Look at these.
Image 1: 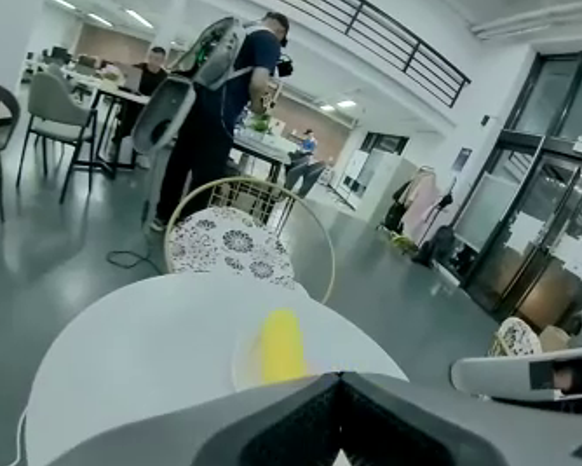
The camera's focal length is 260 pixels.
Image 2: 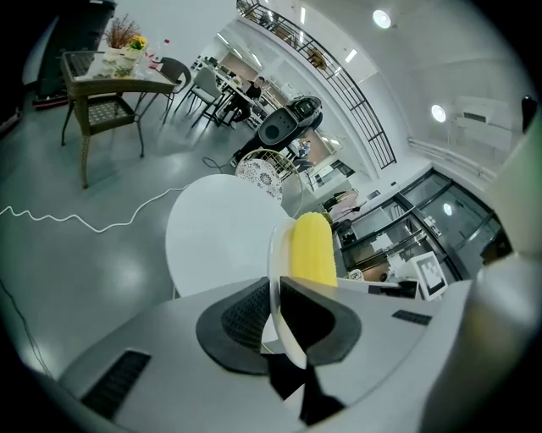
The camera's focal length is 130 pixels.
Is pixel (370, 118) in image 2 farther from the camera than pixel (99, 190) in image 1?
yes
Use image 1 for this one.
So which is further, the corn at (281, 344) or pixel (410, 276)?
pixel (410, 276)
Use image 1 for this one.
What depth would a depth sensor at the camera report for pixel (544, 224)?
262 cm
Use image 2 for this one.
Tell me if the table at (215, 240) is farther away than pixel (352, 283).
yes
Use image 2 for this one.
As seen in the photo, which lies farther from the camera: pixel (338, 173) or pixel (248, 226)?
pixel (338, 173)
